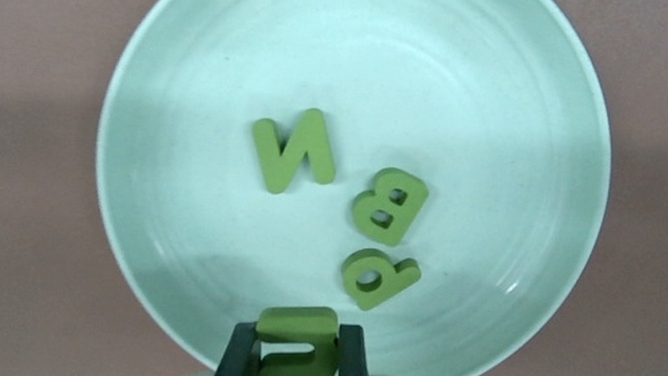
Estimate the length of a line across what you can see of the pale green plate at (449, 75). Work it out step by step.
Physical size ≈ 18.9 cm
Edges: (103, 113), (607, 183)
Apparent size = √((607 − 103)² + (183 − 113)²) = 509 px
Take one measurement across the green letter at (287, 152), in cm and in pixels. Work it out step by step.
Physical size ≈ 2.8 cm
Edges: (259, 158), (328, 144)
Apparent size = √((328 − 259)² + (158 − 144)²) = 70 px
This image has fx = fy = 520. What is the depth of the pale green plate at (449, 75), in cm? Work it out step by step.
Depth = focal length × physical size / apparent size = 520 × 18.9 / 509 = 19.3 cm
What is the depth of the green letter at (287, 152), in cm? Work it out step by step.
Depth = focal length × physical size / apparent size = 520 × 2.8 / 70 = 20.8 cm
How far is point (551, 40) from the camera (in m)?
0.188
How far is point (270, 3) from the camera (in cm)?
19.7
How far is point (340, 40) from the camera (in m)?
0.203
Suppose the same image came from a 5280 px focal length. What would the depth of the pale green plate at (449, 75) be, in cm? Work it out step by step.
Depth = focal length × physical size / apparent size = 5280 × 18.9 / 509 = 196.1 cm
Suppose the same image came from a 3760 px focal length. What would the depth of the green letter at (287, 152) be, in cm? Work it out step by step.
Depth = focal length × physical size / apparent size = 3760 × 2.8 / 70 = 150.4 cm
